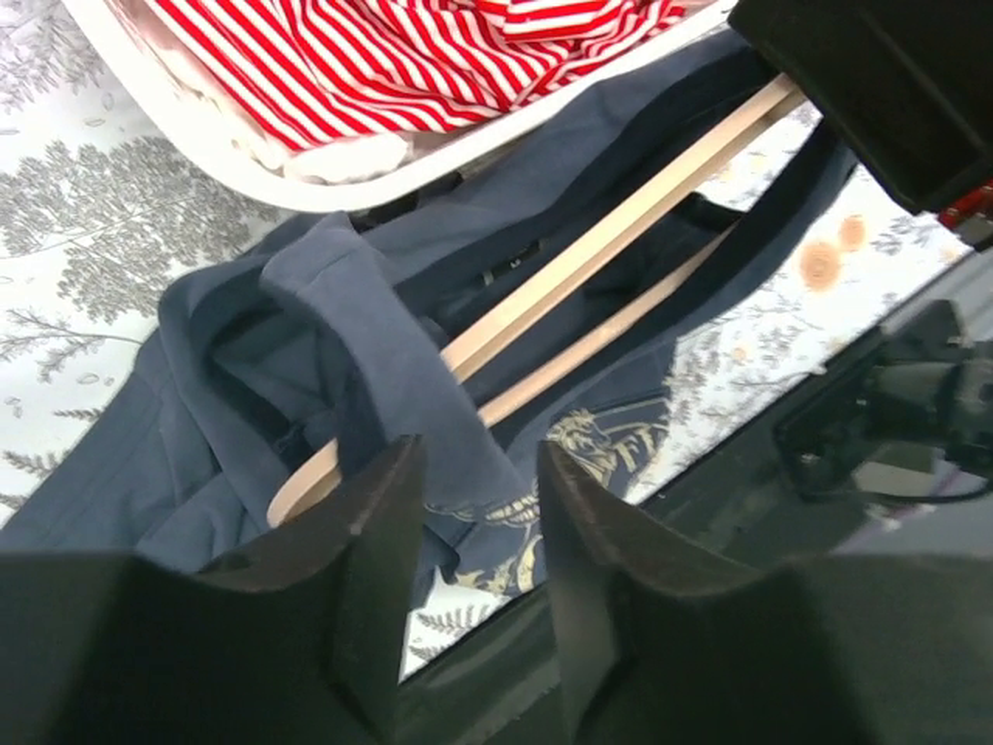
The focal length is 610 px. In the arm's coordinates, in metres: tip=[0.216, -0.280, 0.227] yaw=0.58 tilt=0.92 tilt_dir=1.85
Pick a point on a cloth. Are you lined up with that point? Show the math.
Cloth: pixel (284, 349)
Spot straight below the gripper: (463, 445)
Error right in the image ≈ -0.038 m
Error up in the image ≈ 0.030 m
Image right, in the arm's axes = (cos(yaw), sin(yaw)) = (cos(0.58), sin(0.58)) = (0.836, 0.548)
Image up, in the arm's axes = (-sin(yaw), cos(yaw)) = (-0.548, 0.836)
Move = error right × image right + error up × image up = -0.038 × (0.836, 0.548) + 0.030 × (-0.548, 0.836) = (-0.048, 0.004) m
Goal = tip + move = (0.216, -0.280) + (-0.048, 0.004) = (0.168, -0.276) m
Distance to move = √((-0.048)² + 0.004²) = 0.048 m
Lined up (within 0.02 m)? 0.048 ≥ 0.02, so no
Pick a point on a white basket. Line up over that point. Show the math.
White basket: pixel (140, 70)
Spot straight below the gripper: (463, 445)
Error right in the image ≈ -0.091 m
Error up in the image ≈ 0.130 m
Image right, in the arm's axes = (cos(yaw), sin(yaw)) = (cos(0.58), sin(0.58)) = (0.836, 0.548)
Image up, in the arm's axes = (-sin(yaw), cos(yaw)) = (-0.548, 0.836)
Move = error right × image right + error up × image up = -0.091 × (0.836, 0.548) + 0.130 × (-0.548, 0.836) = (-0.147, 0.059) m
Goal = tip + move = (0.216, -0.280) + (-0.147, 0.059) = (0.069, -0.221) m
Distance to move = √((-0.147)² + 0.059²) = 0.158 m
Lined up before moving (within 0.02 m)? 0.158 ≥ 0.02, so no
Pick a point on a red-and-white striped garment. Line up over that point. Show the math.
Red-and-white striped garment: pixel (321, 70)
Spot straight below the gripper: (463, 445)
Error right in the image ≈ -0.022 m
Error up in the image ≈ 0.162 m
Image right, in the arm's axes = (cos(yaw), sin(yaw)) = (cos(0.58), sin(0.58)) = (0.836, 0.548)
Image up, in the arm's axes = (-sin(yaw), cos(yaw)) = (-0.548, 0.836)
Move = error right × image right + error up × image up = -0.022 × (0.836, 0.548) + 0.162 × (-0.548, 0.836) = (-0.107, 0.123) m
Goal = tip + move = (0.216, -0.280) + (-0.107, 0.123) = (0.109, -0.157) m
Distance to move = √((-0.107)² + 0.123²) = 0.163 m
Lined up before moving (within 0.02 m)? 0.163 ≥ 0.02, so no
